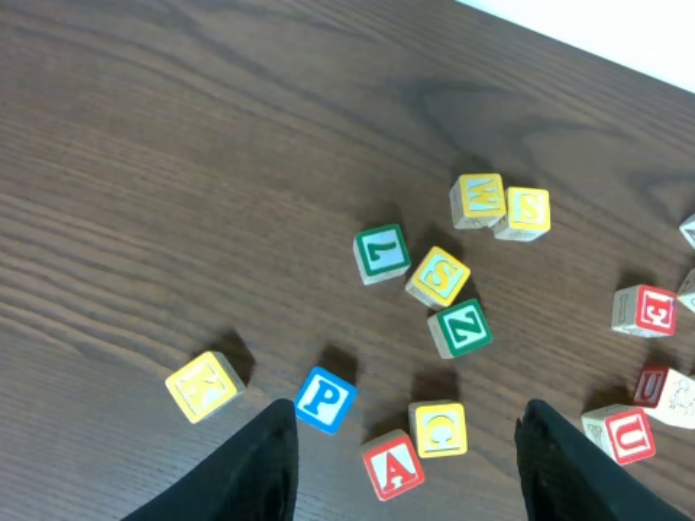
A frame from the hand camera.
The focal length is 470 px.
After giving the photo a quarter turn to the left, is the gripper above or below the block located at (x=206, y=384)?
Above.
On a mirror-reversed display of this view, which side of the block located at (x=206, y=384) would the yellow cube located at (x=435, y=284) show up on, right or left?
Left.
